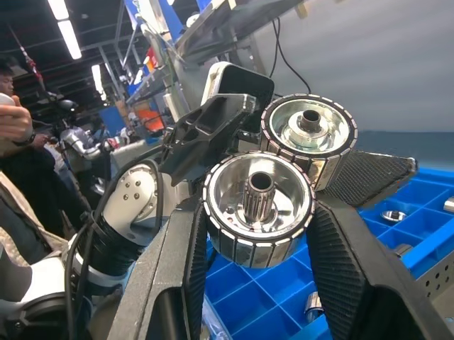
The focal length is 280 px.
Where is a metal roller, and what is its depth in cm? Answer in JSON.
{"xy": [259, 206], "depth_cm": 8.1}
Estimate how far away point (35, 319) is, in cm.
23.0
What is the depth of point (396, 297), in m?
0.06
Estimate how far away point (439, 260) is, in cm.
26.8
